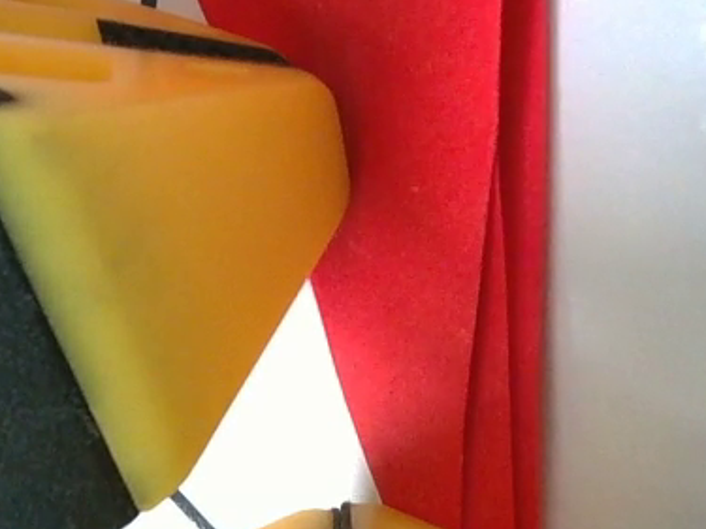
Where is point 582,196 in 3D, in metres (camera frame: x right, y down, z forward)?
(0.020, -0.006, 0.067)

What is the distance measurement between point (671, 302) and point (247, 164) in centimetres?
3.8

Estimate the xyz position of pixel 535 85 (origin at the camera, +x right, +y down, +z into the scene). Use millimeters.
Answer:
(16, -16, 67)

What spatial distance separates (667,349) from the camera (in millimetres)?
65

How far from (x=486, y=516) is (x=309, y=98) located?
0.047 meters

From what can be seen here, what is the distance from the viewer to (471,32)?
0.069 metres

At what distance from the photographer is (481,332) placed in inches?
2.98

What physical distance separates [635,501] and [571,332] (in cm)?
1.7

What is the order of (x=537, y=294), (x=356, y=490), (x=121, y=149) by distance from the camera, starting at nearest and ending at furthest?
(x=121, y=149) < (x=537, y=294) < (x=356, y=490)

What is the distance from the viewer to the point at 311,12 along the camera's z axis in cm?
8.0

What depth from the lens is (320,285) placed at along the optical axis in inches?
3.52

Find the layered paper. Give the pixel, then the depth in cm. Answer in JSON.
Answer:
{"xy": [413, 155], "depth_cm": 7.6}

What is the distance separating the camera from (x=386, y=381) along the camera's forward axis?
0.280ft

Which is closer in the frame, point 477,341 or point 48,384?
point 48,384

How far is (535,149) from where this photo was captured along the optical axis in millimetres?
68

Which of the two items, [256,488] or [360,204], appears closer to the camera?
[360,204]

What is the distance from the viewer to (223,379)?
0.065 m
